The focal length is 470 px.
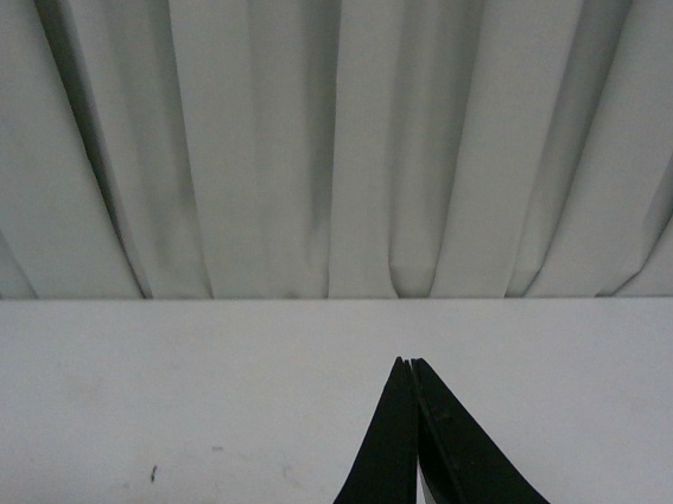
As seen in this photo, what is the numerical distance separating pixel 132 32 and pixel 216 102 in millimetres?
86

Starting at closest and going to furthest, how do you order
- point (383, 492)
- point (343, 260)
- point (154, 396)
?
point (383, 492) → point (154, 396) → point (343, 260)

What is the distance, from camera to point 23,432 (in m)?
0.431

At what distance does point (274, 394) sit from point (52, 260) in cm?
30.0

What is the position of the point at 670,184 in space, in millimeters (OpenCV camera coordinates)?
(350, -71, 482)

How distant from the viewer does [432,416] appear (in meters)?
0.079

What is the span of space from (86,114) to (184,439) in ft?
1.053

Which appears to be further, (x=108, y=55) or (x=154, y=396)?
(x=154, y=396)

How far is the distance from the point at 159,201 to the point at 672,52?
494 mm

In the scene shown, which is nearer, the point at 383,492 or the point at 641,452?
the point at 383,492

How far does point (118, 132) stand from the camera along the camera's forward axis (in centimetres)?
44.6

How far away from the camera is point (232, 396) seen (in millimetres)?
464

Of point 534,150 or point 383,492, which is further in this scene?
point 534,150

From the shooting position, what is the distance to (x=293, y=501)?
0.375 metres

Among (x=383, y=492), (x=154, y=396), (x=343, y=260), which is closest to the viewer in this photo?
(x=383, y=492)

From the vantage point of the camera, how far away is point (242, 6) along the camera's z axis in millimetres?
378

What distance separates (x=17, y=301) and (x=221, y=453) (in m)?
0.352

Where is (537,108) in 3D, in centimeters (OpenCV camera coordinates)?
(17.9, -12.8, 41.8)

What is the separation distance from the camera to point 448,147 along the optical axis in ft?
1.538

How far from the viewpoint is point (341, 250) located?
52.5 centimetres

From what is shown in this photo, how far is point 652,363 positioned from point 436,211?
0.292m

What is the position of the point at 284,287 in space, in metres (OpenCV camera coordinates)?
(-0.063, 0.043, 0.573)

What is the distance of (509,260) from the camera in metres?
0.534
